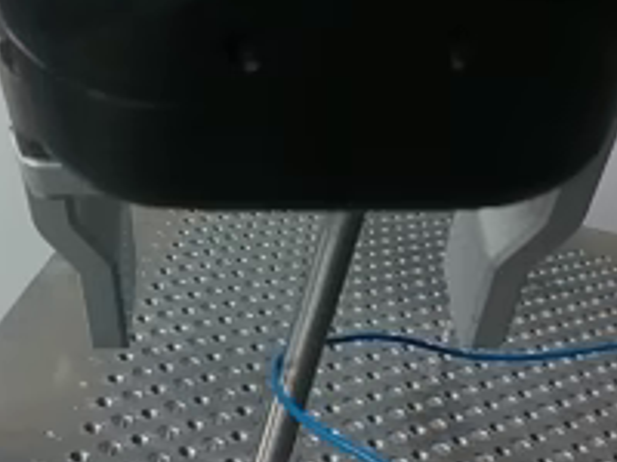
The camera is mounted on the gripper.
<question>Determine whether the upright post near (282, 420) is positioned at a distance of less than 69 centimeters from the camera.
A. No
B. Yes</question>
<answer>B</answer>
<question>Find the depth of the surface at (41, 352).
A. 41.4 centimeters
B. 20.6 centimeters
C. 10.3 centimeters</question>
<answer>A</answer>
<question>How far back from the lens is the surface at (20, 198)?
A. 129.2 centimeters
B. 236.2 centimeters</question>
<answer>A</answer>
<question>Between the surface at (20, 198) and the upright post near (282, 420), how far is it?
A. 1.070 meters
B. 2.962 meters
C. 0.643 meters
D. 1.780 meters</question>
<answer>A</answer>
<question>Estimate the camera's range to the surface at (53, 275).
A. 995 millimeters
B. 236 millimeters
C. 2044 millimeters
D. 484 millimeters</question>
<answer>D</answer>
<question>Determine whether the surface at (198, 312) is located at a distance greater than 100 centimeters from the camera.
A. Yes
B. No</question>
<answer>B</answer>
